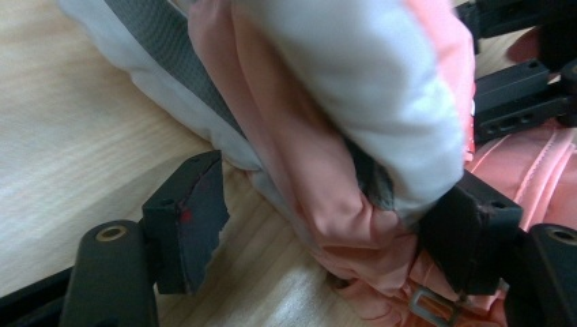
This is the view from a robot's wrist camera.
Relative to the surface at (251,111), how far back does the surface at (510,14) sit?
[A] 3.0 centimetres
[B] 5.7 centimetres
B
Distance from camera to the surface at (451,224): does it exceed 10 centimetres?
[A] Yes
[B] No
B
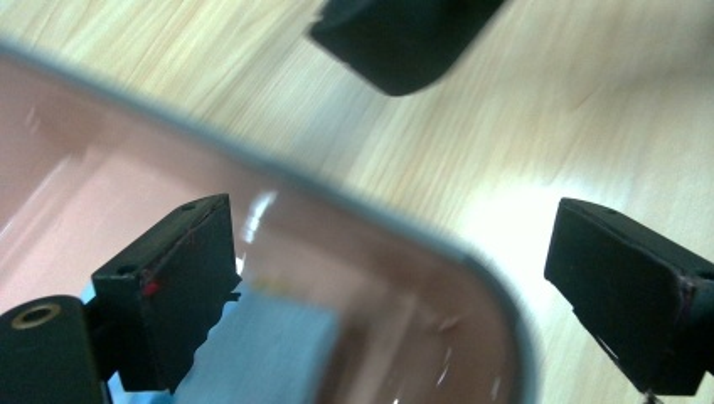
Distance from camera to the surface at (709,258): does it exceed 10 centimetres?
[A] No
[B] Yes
B
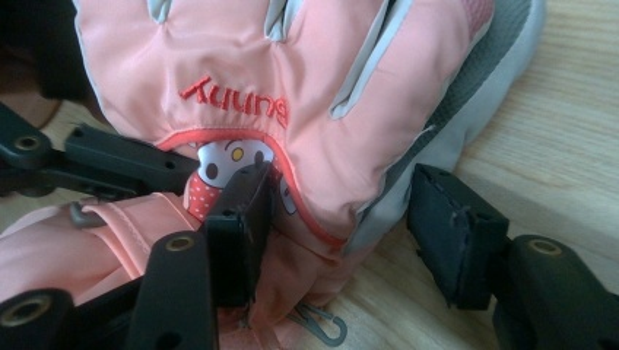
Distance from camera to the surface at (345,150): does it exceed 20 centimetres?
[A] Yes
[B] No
B
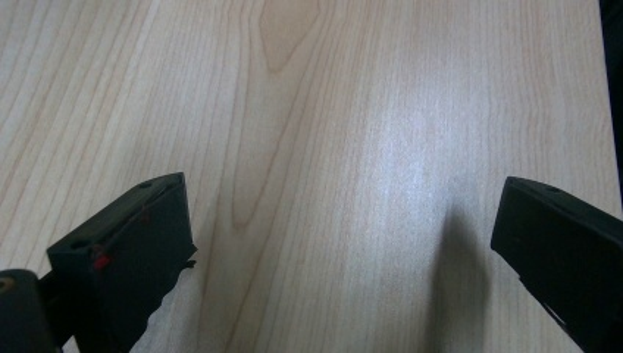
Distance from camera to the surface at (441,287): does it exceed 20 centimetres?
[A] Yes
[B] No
B
